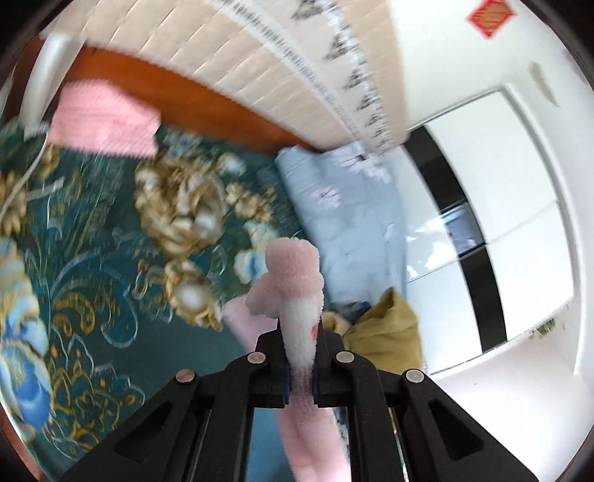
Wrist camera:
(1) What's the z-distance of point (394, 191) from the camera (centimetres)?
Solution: 96.6cm
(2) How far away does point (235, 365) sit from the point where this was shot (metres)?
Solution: 0.075m
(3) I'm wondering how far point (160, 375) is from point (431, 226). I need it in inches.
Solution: 74.0in
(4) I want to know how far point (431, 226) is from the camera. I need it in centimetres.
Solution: 157.4cm
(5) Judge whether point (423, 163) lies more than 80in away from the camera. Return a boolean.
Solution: False
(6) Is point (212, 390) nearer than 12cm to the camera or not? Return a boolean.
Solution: True
